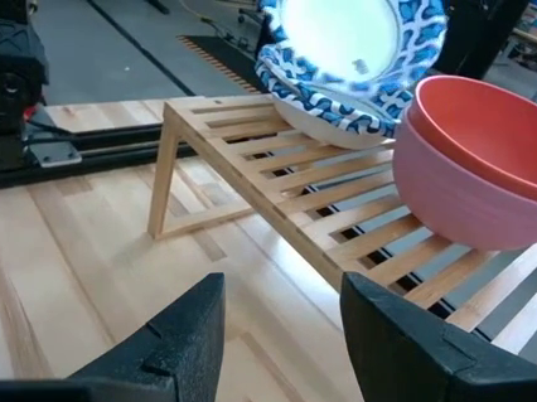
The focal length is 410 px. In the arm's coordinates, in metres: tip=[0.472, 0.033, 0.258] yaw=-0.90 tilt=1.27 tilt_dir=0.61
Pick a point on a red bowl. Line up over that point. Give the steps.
Red bowl: at (502, 145)
Spot straight below the gripper: below the picture
Offset right in the picture ≈ 0.218 m
Offset up in the picture ≈ 0.251 m
Picture right, in the arm's axes = (cos(yaw), sin(yaw)) = (cos(-0.90), sin(-0.90)) = (0.622, -0.783)
Picture up, in the arm's axes = (-sin(yaw), cos(yaw)) = (0.783, 0.622)
Move = offset right × picture right + offset up × picture up = 0.218 × (0.622, -0.783) + 0.251 × (0.783, 0.622) = (0.332, -0.015) m
Target = tip + move = (0.472, 0.033) + (0.332, -0.015) = (0.804, 0.018) m
Length of the move = √(0.332² + (-0.015)²) = 0.332 m
Lined up to begin with (within 0.02 m)? 0.332 ≥ 0.02, so no
